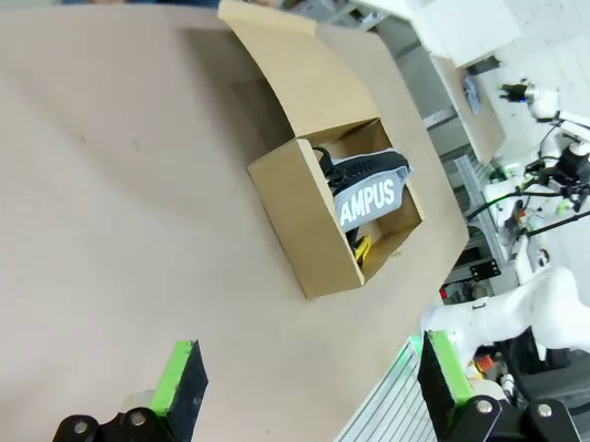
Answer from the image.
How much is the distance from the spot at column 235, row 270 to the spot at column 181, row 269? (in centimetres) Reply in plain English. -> 6.7 centimeters
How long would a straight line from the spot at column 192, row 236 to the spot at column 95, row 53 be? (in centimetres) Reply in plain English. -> That's roughly 22.5 centimeters.
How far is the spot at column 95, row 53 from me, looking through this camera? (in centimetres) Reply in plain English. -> Somewhere near 36.8 centimeters.
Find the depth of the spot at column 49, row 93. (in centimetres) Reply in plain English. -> I'd say 31.9 centimeters.
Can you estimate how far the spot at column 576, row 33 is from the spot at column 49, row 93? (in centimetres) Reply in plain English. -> 346.5 centimeters
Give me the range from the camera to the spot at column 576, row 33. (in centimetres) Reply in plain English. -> The spot at column 576, row 33 sits about 236.7 centimeters away.
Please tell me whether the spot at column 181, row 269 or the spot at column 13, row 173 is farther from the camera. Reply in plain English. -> The spot at column 181, row 269 sits farther back.
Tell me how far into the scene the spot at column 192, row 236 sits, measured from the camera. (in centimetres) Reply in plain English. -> That's 39.9 centimeters.
